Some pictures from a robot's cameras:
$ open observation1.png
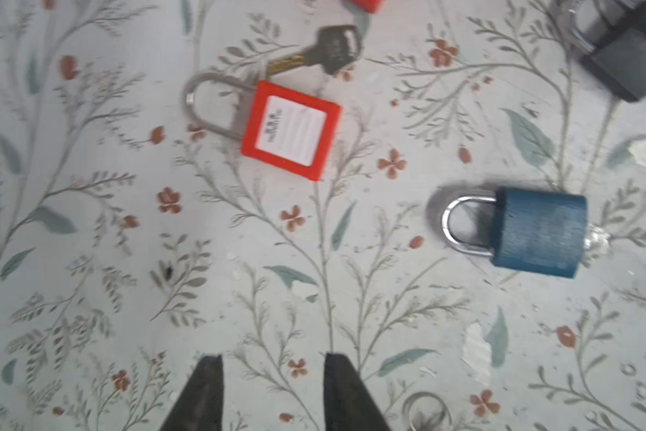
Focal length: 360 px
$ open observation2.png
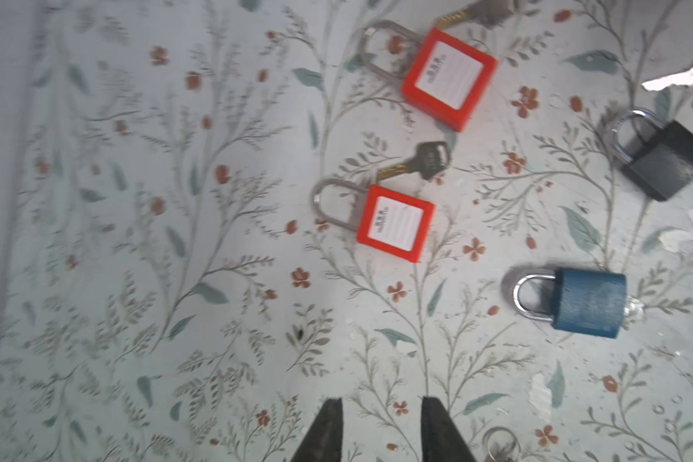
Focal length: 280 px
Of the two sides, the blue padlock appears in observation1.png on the right.
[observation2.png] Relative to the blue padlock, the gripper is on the left.
